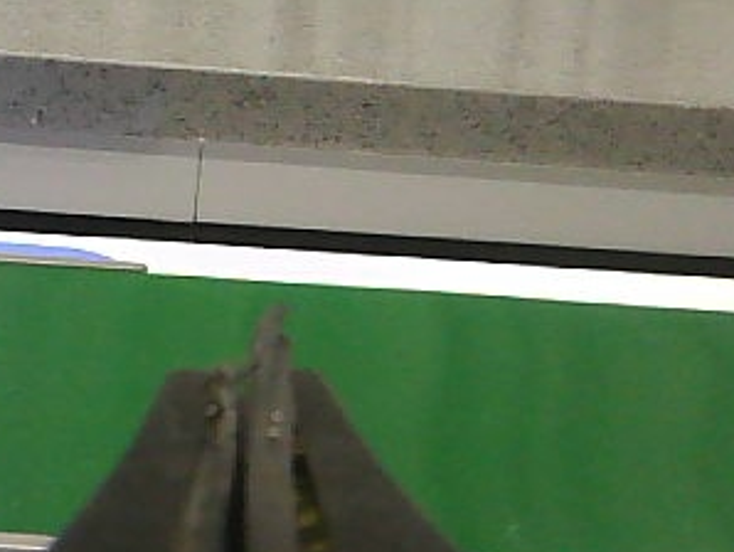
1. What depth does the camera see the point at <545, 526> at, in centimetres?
33.8cm
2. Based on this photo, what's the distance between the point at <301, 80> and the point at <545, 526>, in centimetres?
31.0cm
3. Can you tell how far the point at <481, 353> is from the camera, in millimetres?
419mm
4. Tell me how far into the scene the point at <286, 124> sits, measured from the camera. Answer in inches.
23.7in
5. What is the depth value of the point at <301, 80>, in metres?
0.589m
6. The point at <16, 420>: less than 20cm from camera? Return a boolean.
false
